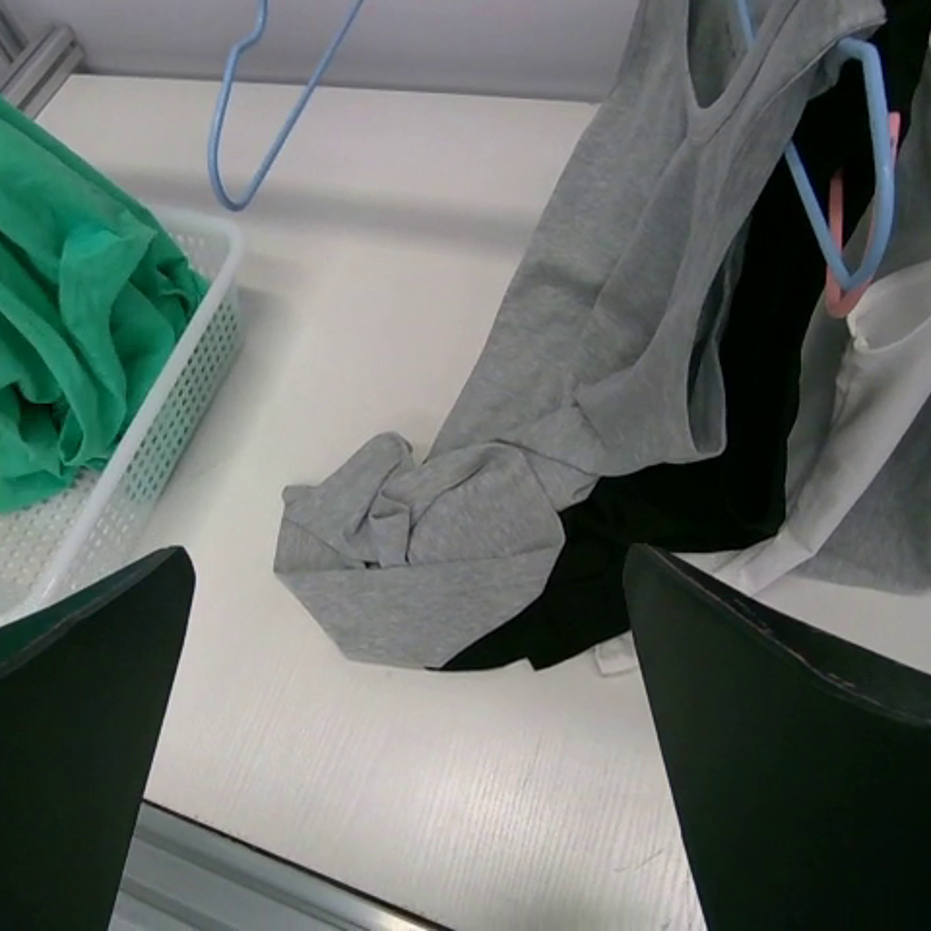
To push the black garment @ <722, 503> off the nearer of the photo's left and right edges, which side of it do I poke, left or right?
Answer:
left
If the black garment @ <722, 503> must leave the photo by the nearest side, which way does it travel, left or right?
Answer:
right
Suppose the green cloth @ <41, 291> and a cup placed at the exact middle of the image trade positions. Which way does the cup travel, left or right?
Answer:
left
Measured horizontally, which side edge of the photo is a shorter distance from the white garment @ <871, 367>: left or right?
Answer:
right
